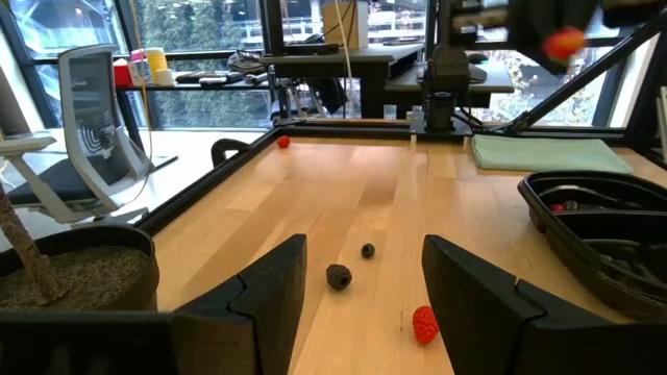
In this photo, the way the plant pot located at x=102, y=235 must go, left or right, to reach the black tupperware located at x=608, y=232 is right.
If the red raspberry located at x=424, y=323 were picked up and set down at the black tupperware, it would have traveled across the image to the right.
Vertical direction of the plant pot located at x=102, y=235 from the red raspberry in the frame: up
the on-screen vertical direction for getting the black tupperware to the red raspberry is down
